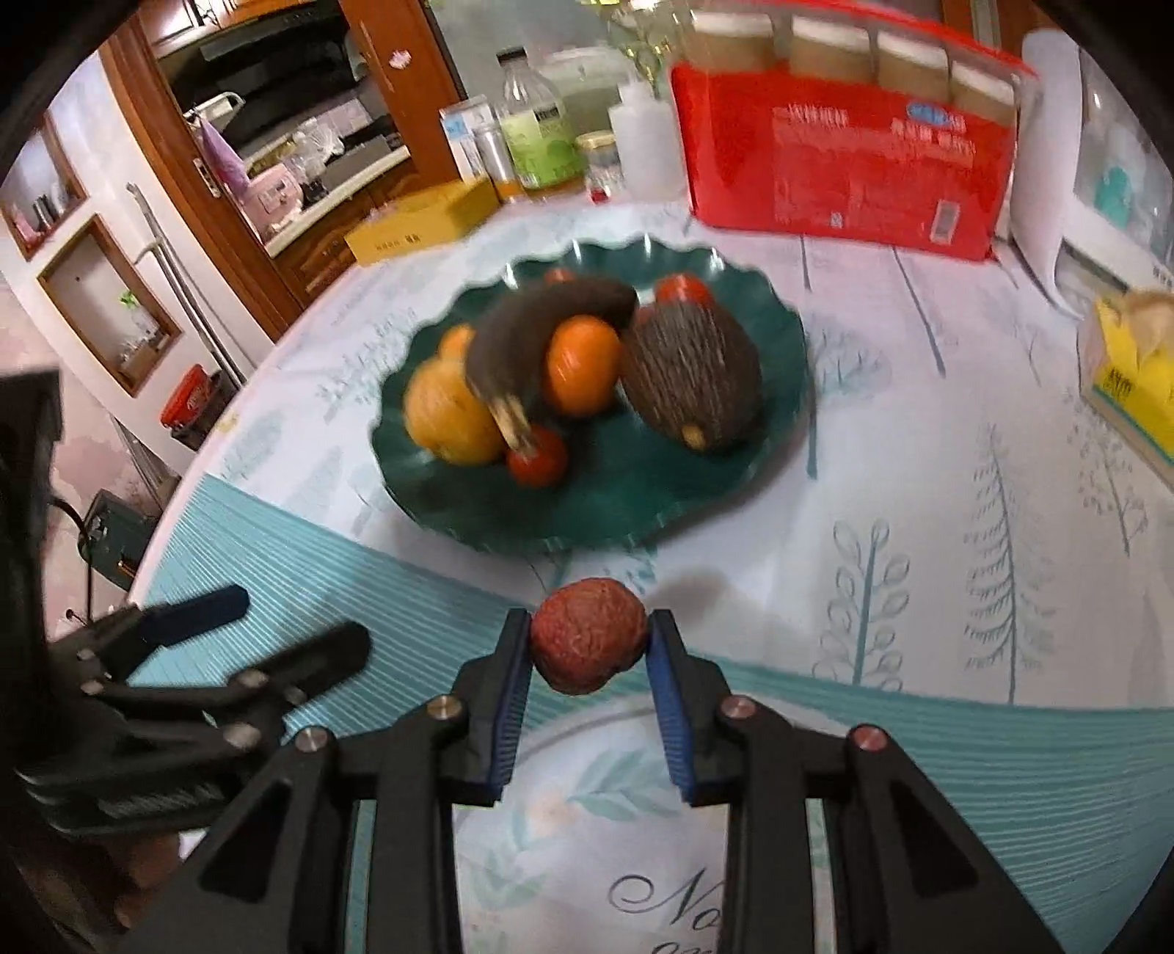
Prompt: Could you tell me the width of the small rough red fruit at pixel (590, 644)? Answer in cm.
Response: 3.1 cm

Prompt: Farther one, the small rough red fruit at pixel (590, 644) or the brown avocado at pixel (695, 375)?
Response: The brown avocado

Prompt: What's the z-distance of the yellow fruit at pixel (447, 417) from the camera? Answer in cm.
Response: 19.2 cm

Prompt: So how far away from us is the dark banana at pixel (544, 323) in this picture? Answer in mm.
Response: 192 mm

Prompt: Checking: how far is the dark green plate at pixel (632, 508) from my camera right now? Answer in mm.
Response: 178 mm

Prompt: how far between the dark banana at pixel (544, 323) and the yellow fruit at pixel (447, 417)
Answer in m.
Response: 0.062 m

